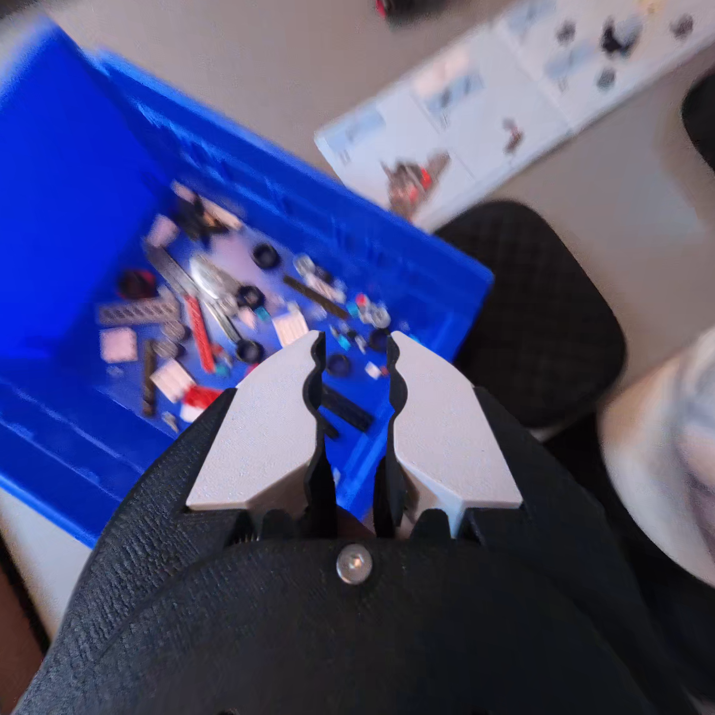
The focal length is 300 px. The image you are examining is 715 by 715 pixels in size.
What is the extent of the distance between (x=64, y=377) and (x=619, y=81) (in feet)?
1.78

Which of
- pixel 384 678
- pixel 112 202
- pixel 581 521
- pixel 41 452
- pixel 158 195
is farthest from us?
pixel 158 195

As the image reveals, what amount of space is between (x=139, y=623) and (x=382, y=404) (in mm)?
207

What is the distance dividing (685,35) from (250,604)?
0.52 meters

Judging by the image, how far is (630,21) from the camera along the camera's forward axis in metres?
0.28

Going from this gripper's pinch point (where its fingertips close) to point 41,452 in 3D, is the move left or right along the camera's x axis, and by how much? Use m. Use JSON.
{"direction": "left", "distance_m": 0.174}

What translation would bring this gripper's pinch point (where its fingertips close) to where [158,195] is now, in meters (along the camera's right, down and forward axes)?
(-0.172, -0.131, 0.116)

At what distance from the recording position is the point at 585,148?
26.8 cm

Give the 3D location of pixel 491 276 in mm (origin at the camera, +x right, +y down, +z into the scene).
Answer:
(69, -42, 156)

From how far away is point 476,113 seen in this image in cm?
27.1

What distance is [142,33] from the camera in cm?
27.8

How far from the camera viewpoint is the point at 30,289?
21.6 centimetres

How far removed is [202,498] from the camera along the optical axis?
0.06m

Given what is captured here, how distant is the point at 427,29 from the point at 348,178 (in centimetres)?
16.3

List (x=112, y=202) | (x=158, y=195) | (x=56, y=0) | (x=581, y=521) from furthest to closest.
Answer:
(x=56, y=0) > (x=158, y=195) > (x=112, y=202) > (x=581, y=521)

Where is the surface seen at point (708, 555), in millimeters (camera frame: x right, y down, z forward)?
(271, 153, 232)

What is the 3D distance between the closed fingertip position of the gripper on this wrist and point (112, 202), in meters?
0.24

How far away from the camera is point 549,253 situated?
240 mm

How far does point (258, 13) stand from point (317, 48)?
0.07 meters

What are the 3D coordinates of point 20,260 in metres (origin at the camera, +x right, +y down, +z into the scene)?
(-0.226, -0.065, 0.201)

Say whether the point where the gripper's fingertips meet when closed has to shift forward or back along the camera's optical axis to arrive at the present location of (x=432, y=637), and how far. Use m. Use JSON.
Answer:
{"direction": "back", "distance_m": 0.102}

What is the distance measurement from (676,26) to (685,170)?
0.14 metres

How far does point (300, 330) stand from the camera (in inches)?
9.73

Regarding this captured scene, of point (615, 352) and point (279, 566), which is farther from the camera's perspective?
point (615, 352)

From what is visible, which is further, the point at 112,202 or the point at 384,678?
the point at 112,202

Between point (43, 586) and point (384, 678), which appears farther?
point (43, 586)

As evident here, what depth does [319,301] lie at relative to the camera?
250mm
